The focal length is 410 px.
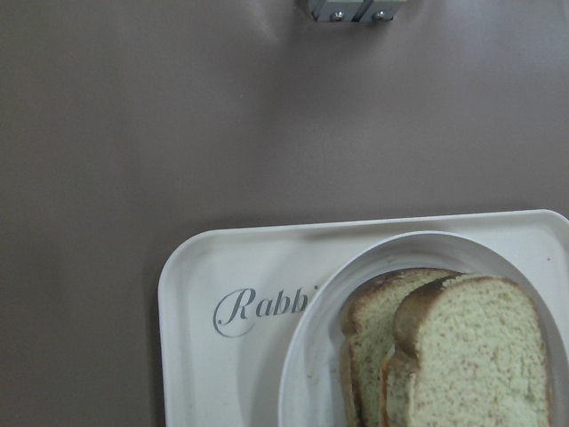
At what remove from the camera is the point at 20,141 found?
0.267 metres

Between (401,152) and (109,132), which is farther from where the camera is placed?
(401,152)

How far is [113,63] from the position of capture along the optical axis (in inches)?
11.25

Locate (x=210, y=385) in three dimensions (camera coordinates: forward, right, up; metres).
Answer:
(0.265, -0.048, -0.109)

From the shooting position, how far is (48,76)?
0.275 m

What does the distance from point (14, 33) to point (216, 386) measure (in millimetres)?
268

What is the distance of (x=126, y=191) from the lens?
0.912 feet

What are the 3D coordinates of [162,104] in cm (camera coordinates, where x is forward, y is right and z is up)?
(28.9, -8.6, 7.8)

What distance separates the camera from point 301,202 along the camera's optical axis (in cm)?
29.7

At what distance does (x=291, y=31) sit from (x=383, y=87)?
3.25 inches

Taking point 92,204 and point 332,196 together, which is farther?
point 332,196

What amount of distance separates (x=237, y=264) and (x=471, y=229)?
178mm

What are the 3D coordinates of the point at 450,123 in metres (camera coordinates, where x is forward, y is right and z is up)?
(0.328, 0.131, 0.073)

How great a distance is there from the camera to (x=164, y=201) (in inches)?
11.08

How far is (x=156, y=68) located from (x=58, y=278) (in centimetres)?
15.7

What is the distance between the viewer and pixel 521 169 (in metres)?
0.336

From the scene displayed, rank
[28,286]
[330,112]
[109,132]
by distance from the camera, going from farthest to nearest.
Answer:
[330,112] > [109,132] > [28,286]

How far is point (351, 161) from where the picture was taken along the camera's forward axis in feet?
1.013

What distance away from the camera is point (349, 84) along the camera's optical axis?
1.037ft

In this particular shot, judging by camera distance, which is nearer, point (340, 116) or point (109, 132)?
point (109, 132)

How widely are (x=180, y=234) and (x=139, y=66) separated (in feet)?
0.399

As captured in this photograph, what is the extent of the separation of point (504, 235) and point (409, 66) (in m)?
0.151

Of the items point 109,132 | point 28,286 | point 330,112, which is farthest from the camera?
point 330,112
